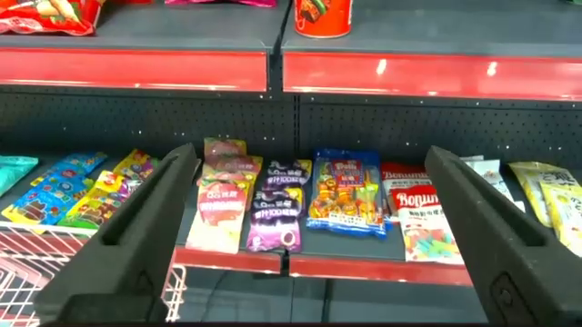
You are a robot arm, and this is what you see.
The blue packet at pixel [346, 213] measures 6.0 in across.
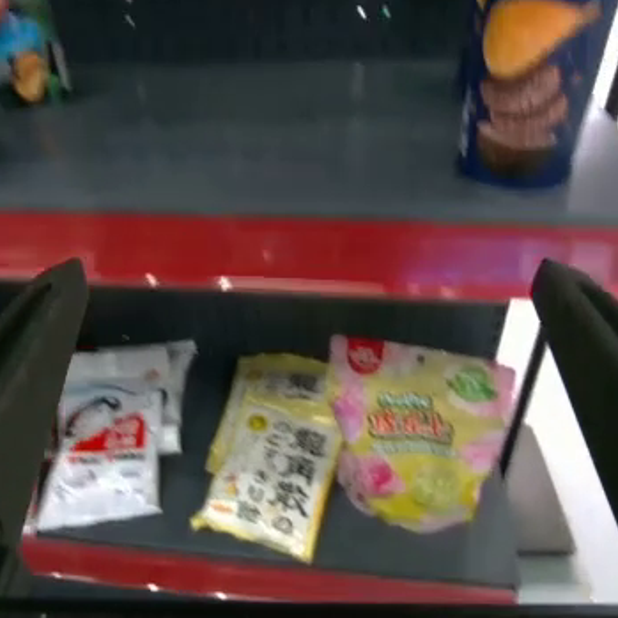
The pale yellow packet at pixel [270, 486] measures 4.8 in across.
